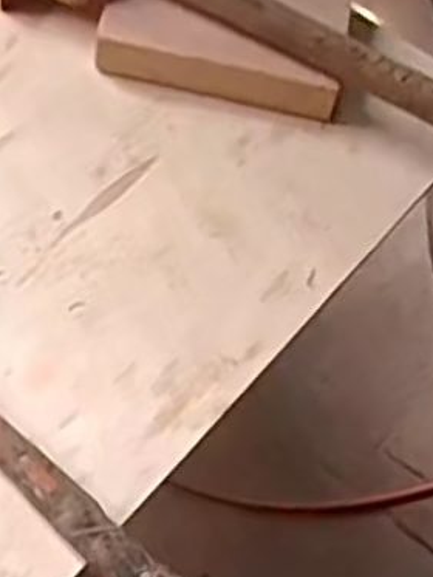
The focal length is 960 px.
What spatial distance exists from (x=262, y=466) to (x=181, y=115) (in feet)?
2.508

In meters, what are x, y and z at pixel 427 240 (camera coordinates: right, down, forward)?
(0.370, -0.081, 1.745)

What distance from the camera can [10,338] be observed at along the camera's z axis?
669mm

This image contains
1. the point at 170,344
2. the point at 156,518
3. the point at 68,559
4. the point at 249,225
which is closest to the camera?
the point at 68,559

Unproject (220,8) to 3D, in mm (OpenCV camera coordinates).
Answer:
(2, -222, 804)

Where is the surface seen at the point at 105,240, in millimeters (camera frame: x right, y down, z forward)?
(-83, -36, 730)

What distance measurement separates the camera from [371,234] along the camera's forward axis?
0.781m

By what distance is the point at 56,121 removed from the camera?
2.575ft

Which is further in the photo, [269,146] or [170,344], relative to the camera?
[269,146]

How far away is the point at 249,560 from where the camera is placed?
4.533ft

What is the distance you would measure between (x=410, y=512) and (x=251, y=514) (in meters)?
0.258

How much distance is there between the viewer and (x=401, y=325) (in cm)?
166.8

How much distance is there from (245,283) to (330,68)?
19.9 cm

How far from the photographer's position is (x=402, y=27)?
2079mm

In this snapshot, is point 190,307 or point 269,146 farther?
point 269,146

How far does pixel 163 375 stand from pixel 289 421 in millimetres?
867

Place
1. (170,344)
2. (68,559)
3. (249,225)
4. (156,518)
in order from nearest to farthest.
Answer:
(68,559)
(170,344)
(249,225)
(156,518)

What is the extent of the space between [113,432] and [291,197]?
10.05 inches

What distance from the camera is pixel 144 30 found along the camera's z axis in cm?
80.5

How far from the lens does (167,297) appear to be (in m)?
0.708

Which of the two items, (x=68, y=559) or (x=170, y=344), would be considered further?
(x=170, y=344)

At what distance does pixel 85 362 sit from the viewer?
669 mm

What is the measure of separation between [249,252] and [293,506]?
2.573 feet
